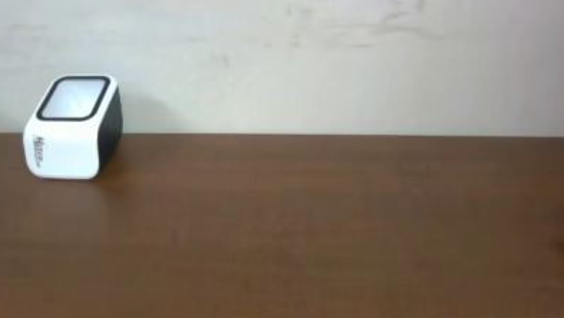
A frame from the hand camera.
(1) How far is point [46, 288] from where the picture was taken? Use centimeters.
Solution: 34.4 cm.
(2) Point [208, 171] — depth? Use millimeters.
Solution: 535 mm.
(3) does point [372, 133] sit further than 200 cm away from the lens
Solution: No.
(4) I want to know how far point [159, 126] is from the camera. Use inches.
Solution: 24.9 in.
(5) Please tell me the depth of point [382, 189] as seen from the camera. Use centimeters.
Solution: 50.7 cm.
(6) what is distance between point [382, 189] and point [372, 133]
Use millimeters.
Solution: 149 mm.
